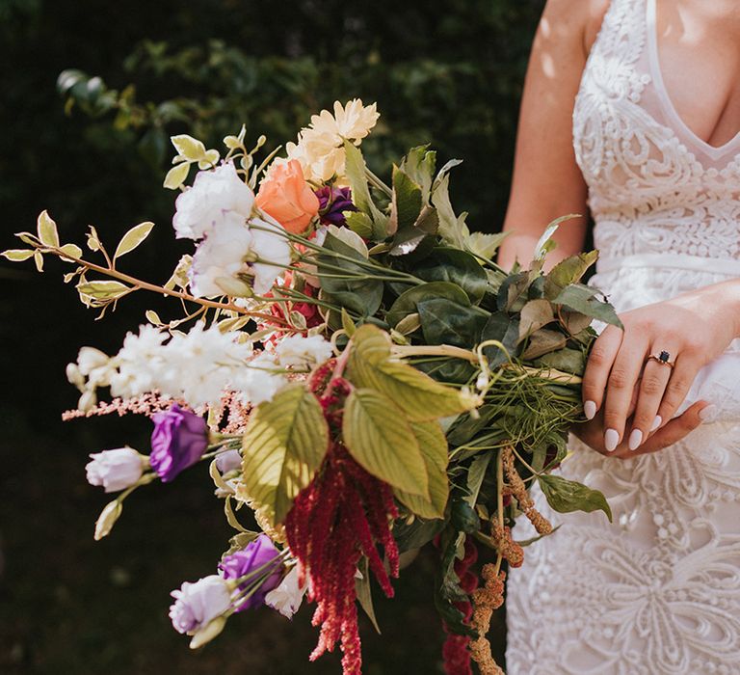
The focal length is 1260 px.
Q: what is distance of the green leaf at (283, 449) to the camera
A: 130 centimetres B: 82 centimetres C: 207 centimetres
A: B
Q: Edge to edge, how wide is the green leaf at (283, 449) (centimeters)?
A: 5 centimetres.
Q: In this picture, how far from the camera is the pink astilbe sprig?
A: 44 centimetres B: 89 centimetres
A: B
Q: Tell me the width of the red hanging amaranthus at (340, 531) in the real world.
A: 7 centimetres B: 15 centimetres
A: A
